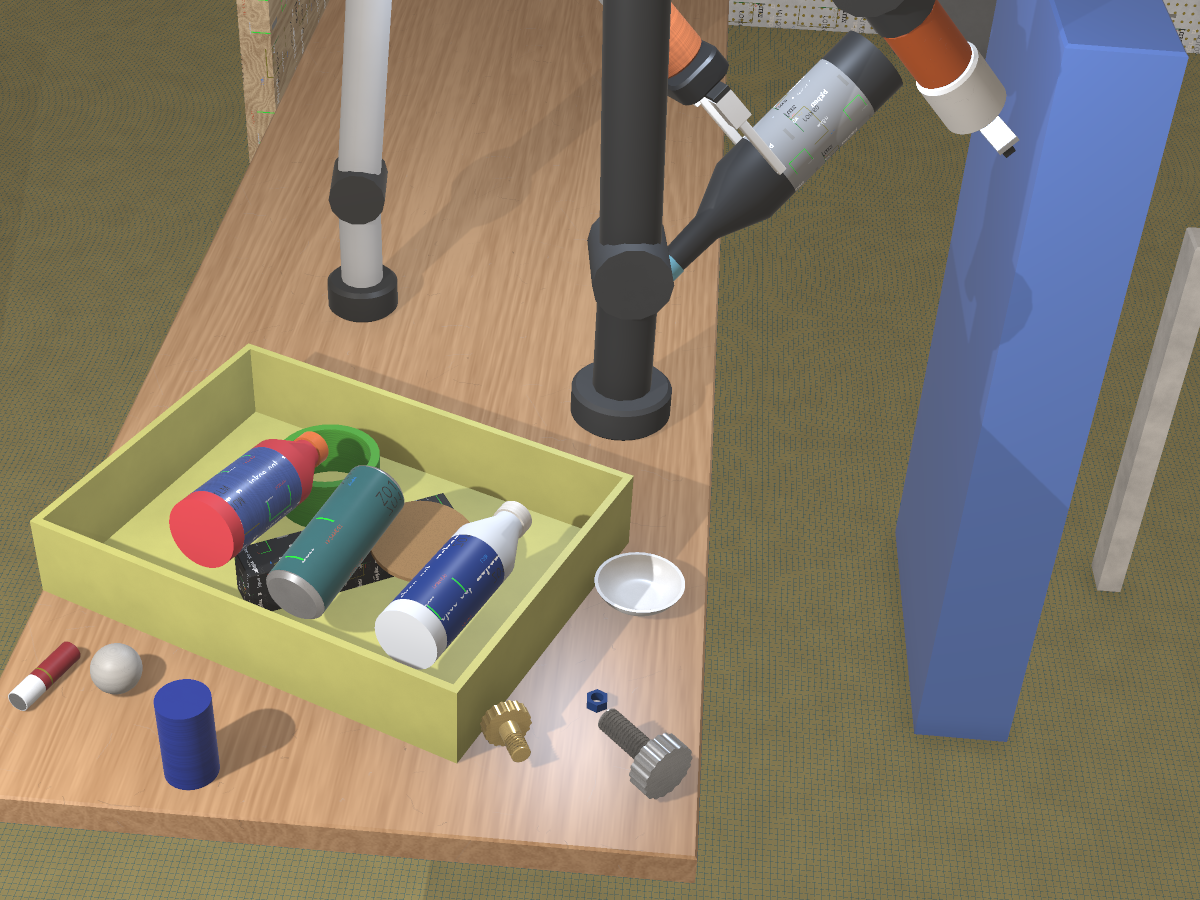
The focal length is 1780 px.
Taking the can at pixel (335,542) as the closer one, how much farther is the point at (843,421) (feet)? Answer: 6.2
Is the point at (519,471) more in the foreground than the point at (1067,884)? (Y/N) Answer: Y
Which is at less depth: the bottle at pixel (246,499) or the point at (393,40)? Answer: bottle at pixel (246,499)
Could you estimate how far the bowl at pixel (639,583) is from the camera (feet)? Answer: 5.0
Give the depth of the point at (13,620) relative to the camera. [feet] Answer: 9.1
